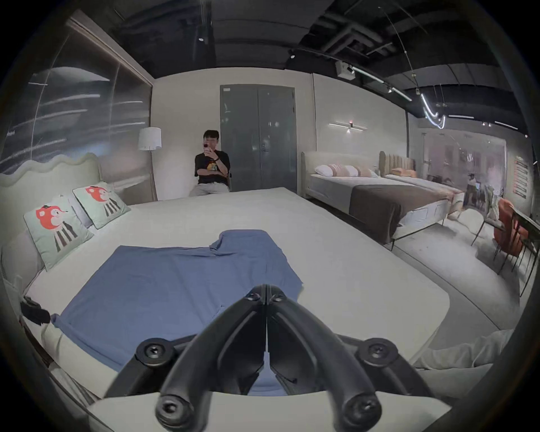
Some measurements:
Query: am i right that the point at x=353, y=158 is further from camera than the point at x=160, y=170
Return a boolean.
Result: True
Query: Compare the point at x=337, y=138 with the point at x=164, y=128: which one is closer to the camera?
Result: Should be the point at x=164, y=128.
Query: what depth is the point at x=350, y=130 at
Result: Maybe 3.03 meters.
Query: Give me the depth of the point at x=326, y=226.
Result: Close to 0.64 meters.
Query: Guess how far the point at x=292, y=114 is from the lens.
Result: I'd say 2.70 meters.
Query: Can you measure the point at x=337, y=138 to the point at x=160, y=170?
Result: Approximately 3.65 meters.
